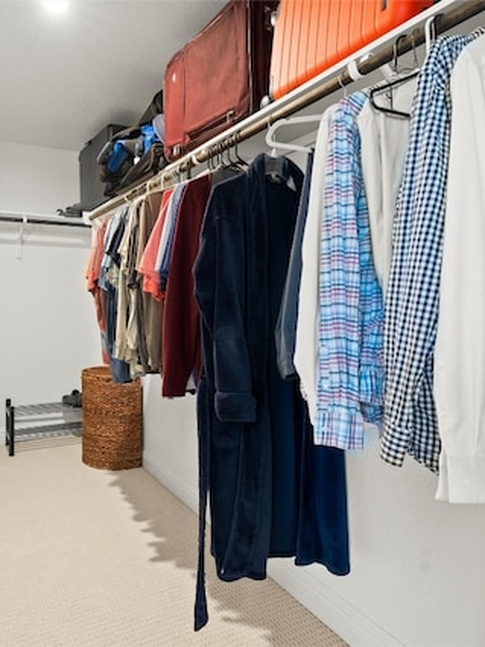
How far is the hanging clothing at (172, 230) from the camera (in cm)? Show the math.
Endpoints: (184, 182), (161, 290)
Physical size: about 39.1 cm
Apparent size = sqrt((184 - 161)^2 + (290 - 182)^2) = 110 px
Focal length: about 490 px
Depth = focal length * physical size / apparent size = 490 * 39.1 / 110 = 174.2 cm
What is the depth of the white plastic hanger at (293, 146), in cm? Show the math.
Endpoints: (272, 155), (322, 115)
Physical size: about 18.3 cm
Apparent size = sqrt((322 - 272)^2 + (155 - 115)^2) = 64 px
Depth = focal length * physical size / apparent size = 490 * 18.3 / 64 = 140.1 cm
